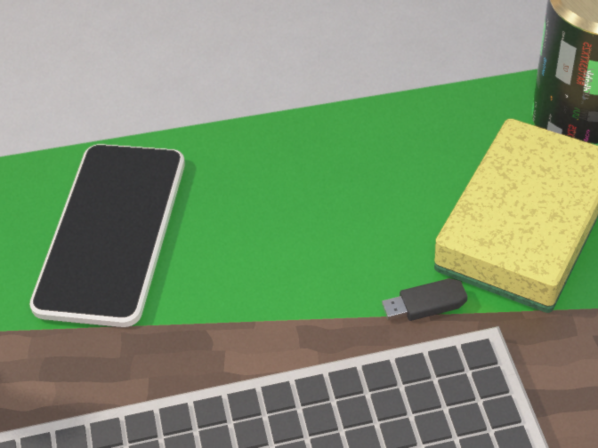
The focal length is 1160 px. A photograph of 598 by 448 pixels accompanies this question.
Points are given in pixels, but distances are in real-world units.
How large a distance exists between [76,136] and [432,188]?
124.5 centimetres

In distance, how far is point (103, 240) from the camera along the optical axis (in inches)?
28.43

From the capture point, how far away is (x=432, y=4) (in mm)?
2073

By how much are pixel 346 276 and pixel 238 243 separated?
74 millimetres

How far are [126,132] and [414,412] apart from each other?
1350mm

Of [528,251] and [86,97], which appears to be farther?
[86,97]

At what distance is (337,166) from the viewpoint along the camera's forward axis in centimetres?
76.8

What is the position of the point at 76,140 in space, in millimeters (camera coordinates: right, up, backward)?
(-366, 138, -1899)

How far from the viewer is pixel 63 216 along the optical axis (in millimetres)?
737

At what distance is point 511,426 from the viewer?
0.62 meters

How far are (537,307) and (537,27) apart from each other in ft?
4.66

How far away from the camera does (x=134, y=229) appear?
0.73 metres

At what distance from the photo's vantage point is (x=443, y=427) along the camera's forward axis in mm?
615

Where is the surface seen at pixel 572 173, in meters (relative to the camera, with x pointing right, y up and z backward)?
(0.166, 0.031, -0.710)

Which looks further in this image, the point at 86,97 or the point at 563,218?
the point at 86,97

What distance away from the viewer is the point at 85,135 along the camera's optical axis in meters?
1.90

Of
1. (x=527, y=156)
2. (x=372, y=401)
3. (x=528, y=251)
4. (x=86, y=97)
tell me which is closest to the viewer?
(x=372, y=401)
